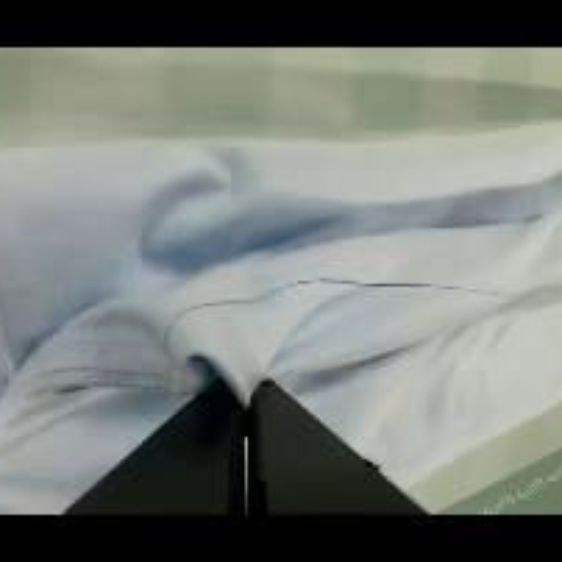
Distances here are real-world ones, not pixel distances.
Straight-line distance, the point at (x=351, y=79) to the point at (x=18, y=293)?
~14.1 cm
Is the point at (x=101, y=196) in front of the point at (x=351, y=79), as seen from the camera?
yes
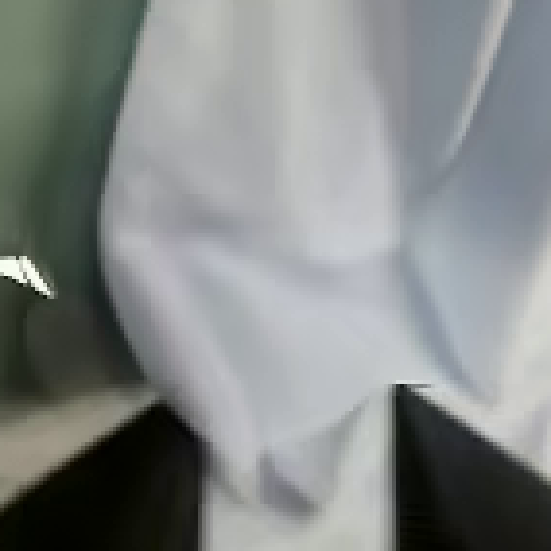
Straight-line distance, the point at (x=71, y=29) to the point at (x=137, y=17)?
~0.9 cm
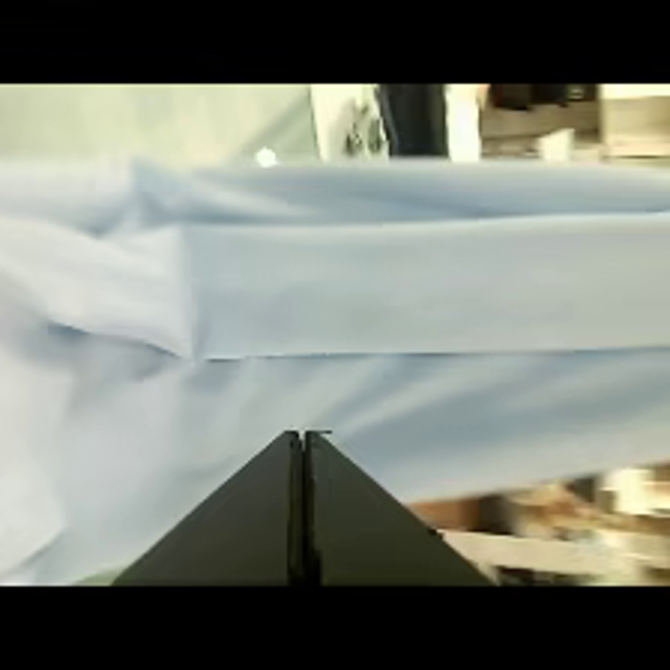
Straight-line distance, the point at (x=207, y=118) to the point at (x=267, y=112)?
~8.6 cm
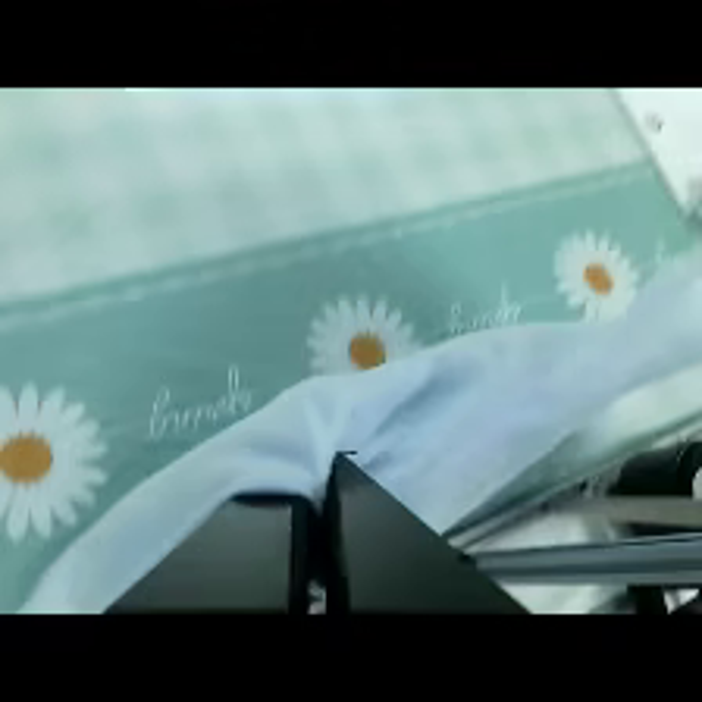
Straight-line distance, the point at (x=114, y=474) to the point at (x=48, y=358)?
~10.5 cm
